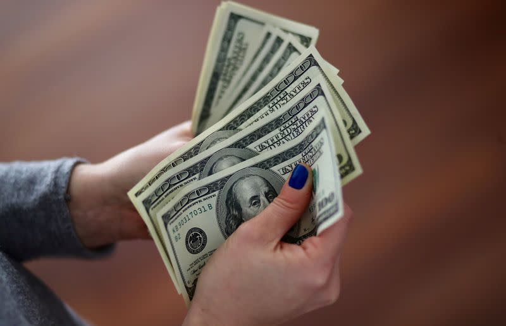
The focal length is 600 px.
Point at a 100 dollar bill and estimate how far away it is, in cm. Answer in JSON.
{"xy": [236, 122], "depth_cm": 36.3}
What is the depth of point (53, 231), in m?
0.39
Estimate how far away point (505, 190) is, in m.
0.48
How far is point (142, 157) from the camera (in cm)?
38.2
